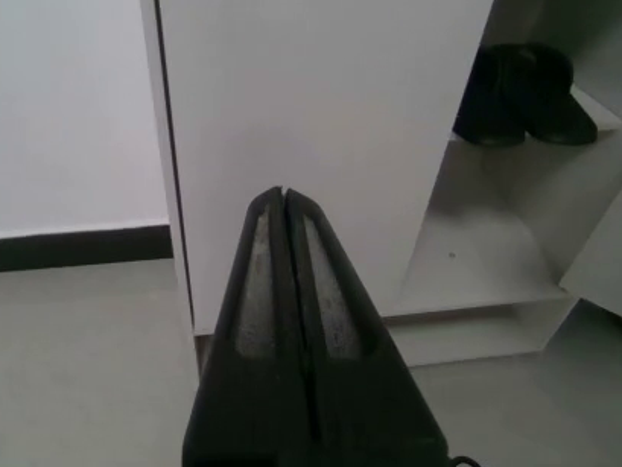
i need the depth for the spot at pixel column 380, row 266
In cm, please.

Looks like 50.3 centimetres.

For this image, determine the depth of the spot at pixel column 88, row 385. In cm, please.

That's 58.9 centimetres.

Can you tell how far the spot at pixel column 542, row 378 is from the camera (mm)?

Its depth is about 679 millimetres.

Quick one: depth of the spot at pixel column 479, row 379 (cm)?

Close to 66.6 centimetres.

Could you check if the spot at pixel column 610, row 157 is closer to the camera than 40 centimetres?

no

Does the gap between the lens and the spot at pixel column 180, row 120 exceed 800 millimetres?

no

